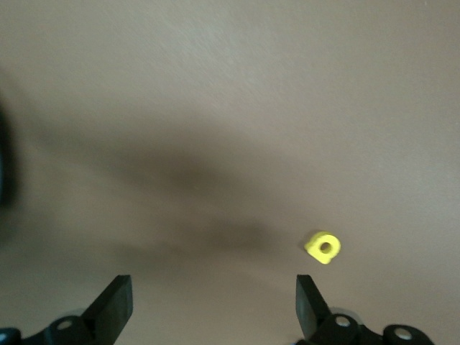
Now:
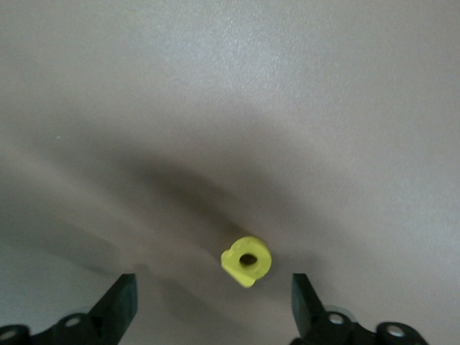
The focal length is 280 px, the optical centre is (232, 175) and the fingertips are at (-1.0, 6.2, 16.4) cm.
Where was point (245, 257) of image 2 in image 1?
[322, 245]
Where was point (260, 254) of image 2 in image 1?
[332, 242]
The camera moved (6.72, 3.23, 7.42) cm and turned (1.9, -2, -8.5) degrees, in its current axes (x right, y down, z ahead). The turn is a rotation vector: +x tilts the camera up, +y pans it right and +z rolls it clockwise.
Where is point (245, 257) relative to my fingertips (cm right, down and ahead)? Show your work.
Same point in image 1: (322, 245)
Lens distortion: small
Without the rotation = (322, 245) rotated by (-1.9, 2, 8.5) degrees = (321, 269)
Parallax in x = 321 - 245 = 76 px
Pixels from centre = 321 - 232 = 89 px
Depth = (focal length * move right - pixels from centre * move ahead) / parallax = (280 * 6.72 - 89 * 7.42) / 76 = (1881.6 - 660.38) / 76 = 1221.22 / 76 = 16.1 cm
Right of the camera = (x - centre x) * depth / focal length = (245 - 232) * 16.1 / 280 = 0.7 cm
Down from the camera = (y - centre y) * depth / focal length = (257 - 175) * 16.1 / 280 = 4.7 cm
Offset = (right, down, depth) - fingertips = (0.7, 4.7, 16.1) - (-1.0, 6.2, 16.4) = (1.7, -1.5, -0.3) cm
Between the fingers? maybe
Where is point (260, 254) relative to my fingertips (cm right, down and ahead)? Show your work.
Same point in image 1: (332, 242)
Lens distortion: small
Without the rotation = (332, 242) rotated by (-1.9, 2, 8.5) degrees = (332, 268)
Parallax in x = 332 - 260 = 72 px
Pixels from centre = 332 - 232 = 100 px
Depth = (focal length * move right - pixels from centre * move ahead) / parallax = (280 * 6.72 - 100 * 7.42) / 72 = (1881.6 - 742) / 72 = 1139.6 / 72 = 15.8 cm
Right of the camera = (x - centre x) * depth / focal length = (260 - 232) * 15.8 / 280 = 1.6 cm
Down from the camera = (y - centre y) * depth / focal length = (254 - 175) * 15.8 / 280 = 4.5 cm
Offset = (right, down, depth) - fingertips = (1.6, 4.5, 15.8) - (-1.0, 6.2, 16.4) = (2.6, -1.7, -0.6) cm
Between the fingers? maybe
